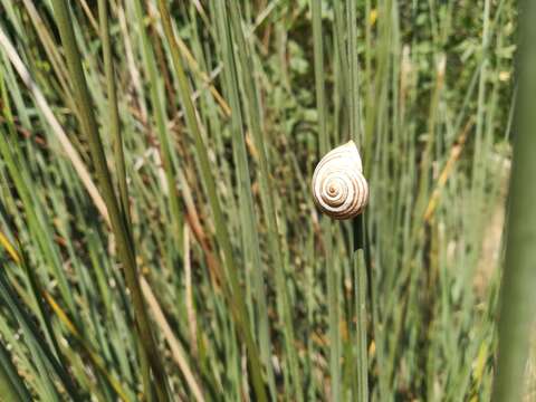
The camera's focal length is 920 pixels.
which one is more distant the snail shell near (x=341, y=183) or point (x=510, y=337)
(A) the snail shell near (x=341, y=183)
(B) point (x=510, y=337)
A
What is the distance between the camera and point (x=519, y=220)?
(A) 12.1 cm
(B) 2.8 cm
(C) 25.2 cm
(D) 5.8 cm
A
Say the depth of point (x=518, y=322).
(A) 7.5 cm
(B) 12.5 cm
B
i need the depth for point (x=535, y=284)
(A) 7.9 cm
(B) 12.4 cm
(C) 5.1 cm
B
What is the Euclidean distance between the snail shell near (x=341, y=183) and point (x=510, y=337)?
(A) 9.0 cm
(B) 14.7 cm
A
